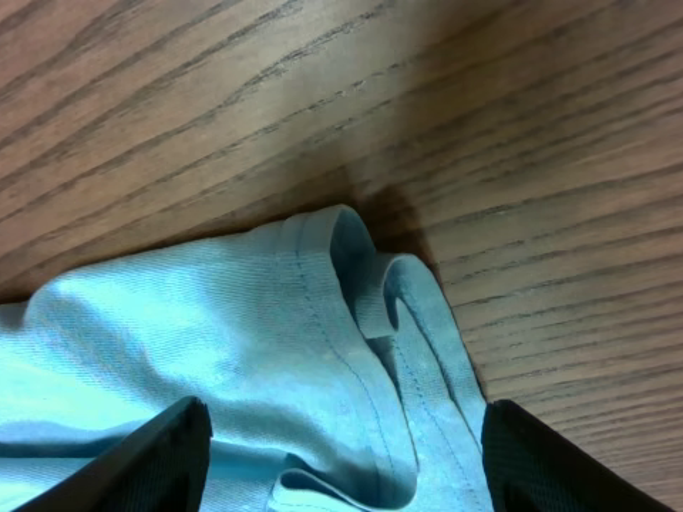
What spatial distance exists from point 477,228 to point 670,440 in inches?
4.18

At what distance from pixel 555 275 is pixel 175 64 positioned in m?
0.12

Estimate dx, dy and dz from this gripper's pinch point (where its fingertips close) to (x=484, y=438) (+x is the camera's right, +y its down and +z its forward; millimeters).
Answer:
(29, 3, 0)

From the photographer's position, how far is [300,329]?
0.12 m

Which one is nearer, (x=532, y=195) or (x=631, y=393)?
(x=532, y=195)

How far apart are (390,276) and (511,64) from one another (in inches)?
2.29

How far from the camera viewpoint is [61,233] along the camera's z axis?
0.14 meters

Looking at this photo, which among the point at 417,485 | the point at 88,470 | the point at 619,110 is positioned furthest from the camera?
the point at 417,485

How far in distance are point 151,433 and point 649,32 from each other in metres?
0.13

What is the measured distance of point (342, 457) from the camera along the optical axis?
0.539ft

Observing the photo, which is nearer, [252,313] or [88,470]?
[88,470]

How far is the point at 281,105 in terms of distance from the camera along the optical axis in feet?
0.38

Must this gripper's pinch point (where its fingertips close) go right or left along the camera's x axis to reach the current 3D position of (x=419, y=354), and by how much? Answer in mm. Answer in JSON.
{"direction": "right", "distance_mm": 24}

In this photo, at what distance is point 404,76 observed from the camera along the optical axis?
0.360ft

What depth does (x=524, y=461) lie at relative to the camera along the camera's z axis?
0.243 feet

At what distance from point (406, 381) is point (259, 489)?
0.223 ft

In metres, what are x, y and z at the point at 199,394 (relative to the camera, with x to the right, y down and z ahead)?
(-0.047, 0.046, 0.153)

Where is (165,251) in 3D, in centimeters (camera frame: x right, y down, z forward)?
(-5.0, -0.1, 13.1)

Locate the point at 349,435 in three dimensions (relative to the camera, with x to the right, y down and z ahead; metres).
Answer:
(0.003, 0.062, 0.160)

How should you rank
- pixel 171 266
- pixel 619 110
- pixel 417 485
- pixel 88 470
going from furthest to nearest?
pixel 417 485, pixel 171 266, pixel 619 110, pixel 88 470

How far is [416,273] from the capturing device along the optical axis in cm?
12.7

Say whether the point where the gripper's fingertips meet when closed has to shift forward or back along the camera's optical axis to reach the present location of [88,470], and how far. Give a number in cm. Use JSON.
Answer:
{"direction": "back", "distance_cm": 3.1}

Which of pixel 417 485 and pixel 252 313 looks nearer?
pixel 252 313

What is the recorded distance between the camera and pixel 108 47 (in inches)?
4.50

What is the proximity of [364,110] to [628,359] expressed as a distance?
11.0cm

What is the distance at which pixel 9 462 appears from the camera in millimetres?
180

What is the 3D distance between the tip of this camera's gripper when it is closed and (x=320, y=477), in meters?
0.08
